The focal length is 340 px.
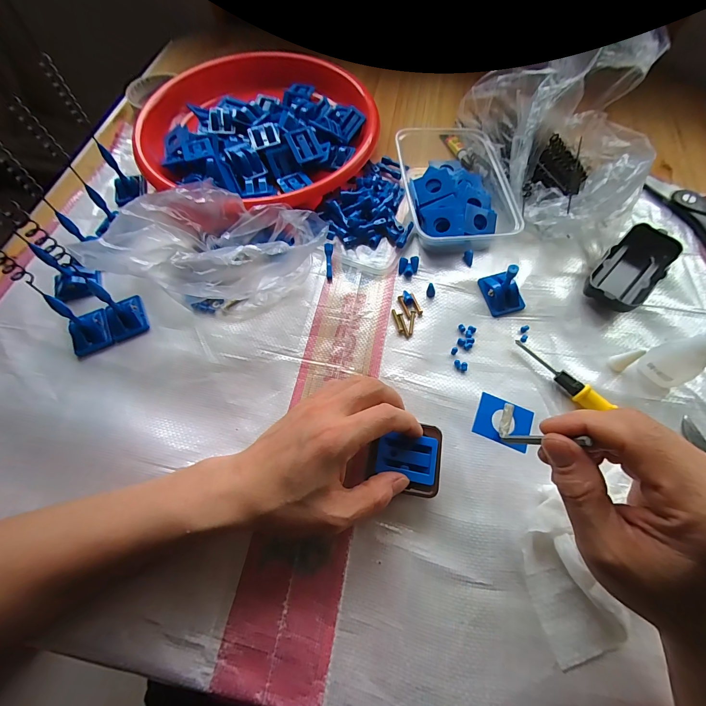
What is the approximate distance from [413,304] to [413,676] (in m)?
0.29

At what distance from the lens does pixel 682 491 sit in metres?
0.14

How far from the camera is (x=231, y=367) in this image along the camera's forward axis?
32.1 cm

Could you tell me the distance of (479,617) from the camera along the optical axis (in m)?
0.23

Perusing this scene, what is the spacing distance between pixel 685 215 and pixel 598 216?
0.14m

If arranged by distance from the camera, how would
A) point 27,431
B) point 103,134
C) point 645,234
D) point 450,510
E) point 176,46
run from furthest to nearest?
point 176,46, point 103,134, point 645,234, point 27,431, point 450,510

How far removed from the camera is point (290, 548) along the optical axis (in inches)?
9.92

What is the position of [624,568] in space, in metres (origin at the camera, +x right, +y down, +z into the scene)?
(0.128, 0.102, 0.159)

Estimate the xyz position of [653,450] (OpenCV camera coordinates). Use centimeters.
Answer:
(13.3, 4.3, 15.0)

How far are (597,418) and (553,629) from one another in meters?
0.17

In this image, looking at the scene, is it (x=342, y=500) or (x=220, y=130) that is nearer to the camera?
(x=342, y=500)

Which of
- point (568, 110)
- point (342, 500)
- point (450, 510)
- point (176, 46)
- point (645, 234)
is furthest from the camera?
point (176, 46)

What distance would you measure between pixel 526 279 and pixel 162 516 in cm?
38.1

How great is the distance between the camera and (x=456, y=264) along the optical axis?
0.37m

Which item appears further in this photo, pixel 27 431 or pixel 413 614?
pixel 27 431

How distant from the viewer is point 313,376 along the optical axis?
31.5cm

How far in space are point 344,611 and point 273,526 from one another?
0.280ft

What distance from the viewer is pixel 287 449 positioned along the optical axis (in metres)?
0.22

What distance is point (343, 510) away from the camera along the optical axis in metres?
0.21

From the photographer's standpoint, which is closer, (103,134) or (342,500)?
(342,500)

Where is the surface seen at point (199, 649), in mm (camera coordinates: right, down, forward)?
(-104, 201, 228)

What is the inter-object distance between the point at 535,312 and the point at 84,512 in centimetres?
40.1

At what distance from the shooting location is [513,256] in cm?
38.2
